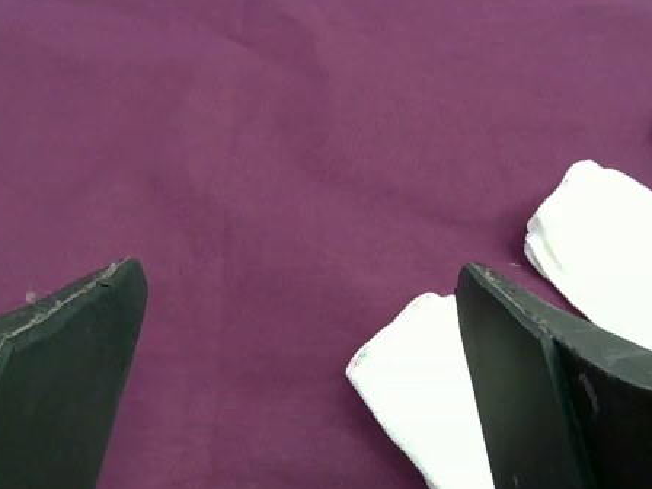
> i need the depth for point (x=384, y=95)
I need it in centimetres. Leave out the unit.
24.3
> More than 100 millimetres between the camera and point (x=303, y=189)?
yes
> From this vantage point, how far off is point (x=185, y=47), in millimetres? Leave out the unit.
255
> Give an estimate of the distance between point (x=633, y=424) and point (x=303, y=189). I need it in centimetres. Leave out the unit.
16.5
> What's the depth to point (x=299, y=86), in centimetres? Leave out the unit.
24.5
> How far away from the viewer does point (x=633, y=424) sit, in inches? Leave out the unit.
2.6
